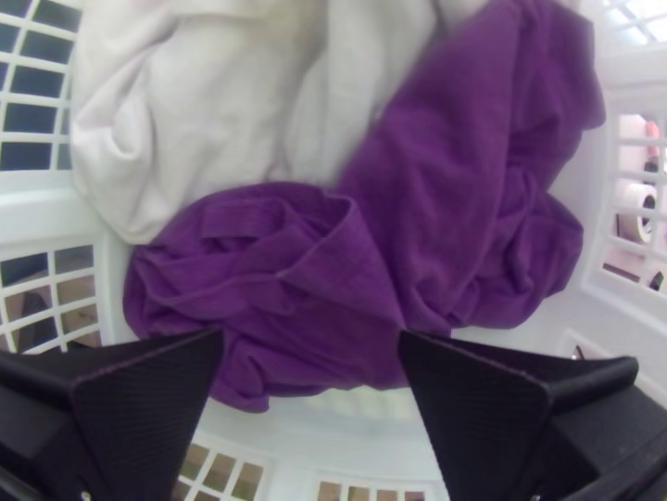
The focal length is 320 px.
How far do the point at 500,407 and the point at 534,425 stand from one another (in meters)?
0.011

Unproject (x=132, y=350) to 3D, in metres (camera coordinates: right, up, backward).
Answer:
(-0.046, -0.023, -0.061)

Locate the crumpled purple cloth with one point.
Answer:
(286, 279)

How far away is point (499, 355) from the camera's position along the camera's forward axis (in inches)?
2.53

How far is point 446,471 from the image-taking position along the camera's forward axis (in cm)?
7.5

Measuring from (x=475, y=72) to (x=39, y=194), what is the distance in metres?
0.211

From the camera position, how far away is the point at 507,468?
50mm

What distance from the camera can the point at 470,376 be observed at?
0.223 feet

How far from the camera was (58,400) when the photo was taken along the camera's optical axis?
0.114 ft

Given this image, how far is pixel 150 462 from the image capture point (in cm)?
5.6

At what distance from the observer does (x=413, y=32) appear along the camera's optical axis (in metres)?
0.099

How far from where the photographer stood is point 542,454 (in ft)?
0.135

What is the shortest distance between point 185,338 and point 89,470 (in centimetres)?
4.6

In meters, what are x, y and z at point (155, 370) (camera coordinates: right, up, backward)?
(-0.041, -0.028, -0.062)

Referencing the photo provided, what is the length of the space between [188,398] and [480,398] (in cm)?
7.6
